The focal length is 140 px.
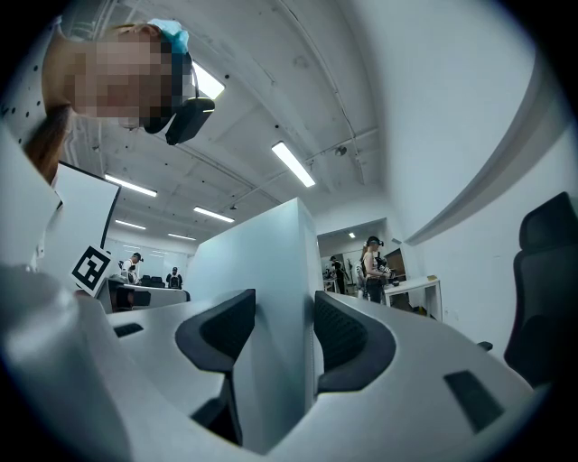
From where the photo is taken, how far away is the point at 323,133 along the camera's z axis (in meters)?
2.04

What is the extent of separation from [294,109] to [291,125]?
26.4 centimetres

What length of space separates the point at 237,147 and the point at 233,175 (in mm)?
731

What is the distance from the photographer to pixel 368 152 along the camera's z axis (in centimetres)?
210.8

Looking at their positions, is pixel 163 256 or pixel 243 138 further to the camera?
pixel 163 256

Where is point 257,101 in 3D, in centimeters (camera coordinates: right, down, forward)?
(-38.2, -180.8, 154.7)

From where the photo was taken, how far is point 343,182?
334.6 cm

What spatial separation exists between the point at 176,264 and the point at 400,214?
26.076 ft

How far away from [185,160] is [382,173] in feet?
14.40

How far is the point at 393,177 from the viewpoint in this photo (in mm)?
1895

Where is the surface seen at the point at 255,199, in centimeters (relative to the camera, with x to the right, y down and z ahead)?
(-92.0, -83.1, 420.2)

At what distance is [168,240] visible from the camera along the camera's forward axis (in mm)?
5080

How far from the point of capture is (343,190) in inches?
135.95

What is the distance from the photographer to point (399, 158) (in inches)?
54.29

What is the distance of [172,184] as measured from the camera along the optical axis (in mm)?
3213

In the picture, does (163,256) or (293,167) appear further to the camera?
(163,256)

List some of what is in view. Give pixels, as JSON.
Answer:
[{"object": "folder", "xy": [263, 272]}]

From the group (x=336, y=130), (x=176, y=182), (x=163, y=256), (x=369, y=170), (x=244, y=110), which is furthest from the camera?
(x=163, y=256)
